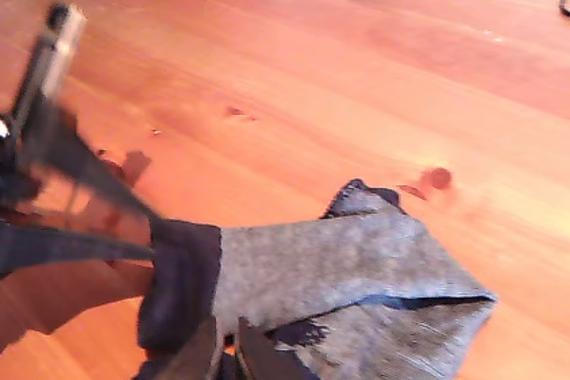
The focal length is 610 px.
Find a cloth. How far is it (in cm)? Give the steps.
Location: (354, 288)
Endpoints: (152, 225), (467, 346)
Apparent size = sqrt((467 - 152)**2 + (346 - 225)**2) = 337 px
Actual size ~ 15.1 cm
Depth = focal length * actual size / apparent size = 610 * 15.1 / 337 = 27.3 cm
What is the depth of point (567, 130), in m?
0.34
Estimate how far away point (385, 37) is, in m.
0.44
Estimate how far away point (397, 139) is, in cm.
36.5
